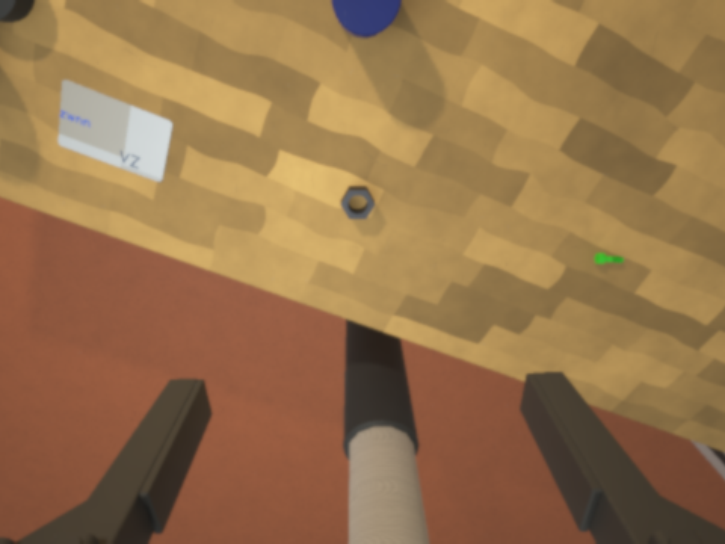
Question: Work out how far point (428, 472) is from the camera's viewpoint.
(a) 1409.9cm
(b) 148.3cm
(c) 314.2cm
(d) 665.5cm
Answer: b

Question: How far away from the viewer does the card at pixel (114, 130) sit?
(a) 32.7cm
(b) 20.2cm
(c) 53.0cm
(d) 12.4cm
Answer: a

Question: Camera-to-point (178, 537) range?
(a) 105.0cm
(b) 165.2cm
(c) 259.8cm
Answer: b

